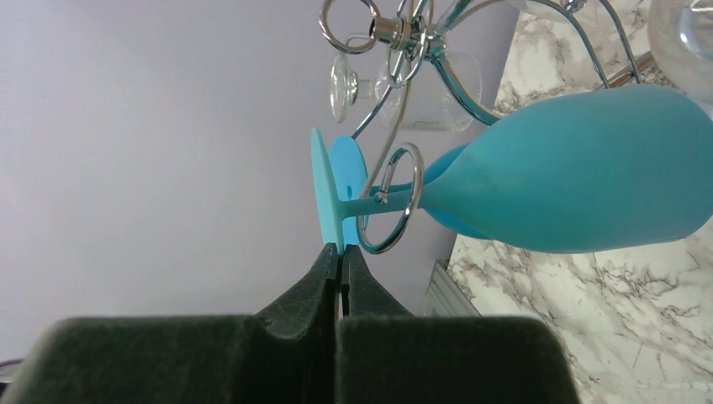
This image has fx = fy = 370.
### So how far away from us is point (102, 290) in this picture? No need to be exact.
Around 683 mm.

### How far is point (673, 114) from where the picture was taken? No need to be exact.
151 mm or so.

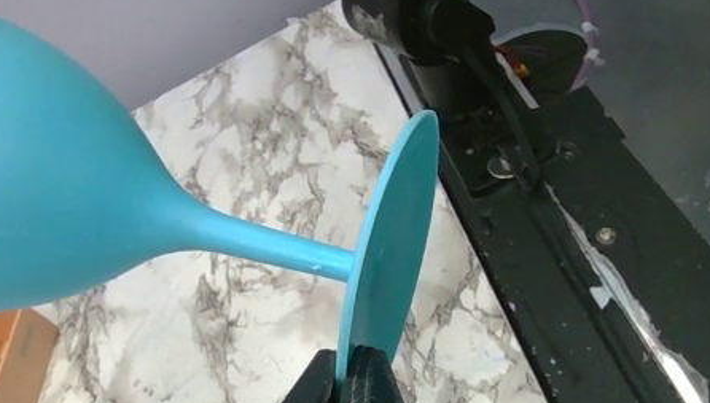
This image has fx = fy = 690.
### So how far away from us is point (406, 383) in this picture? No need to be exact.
Around 425 mm.

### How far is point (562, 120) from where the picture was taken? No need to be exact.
511 mm or so.

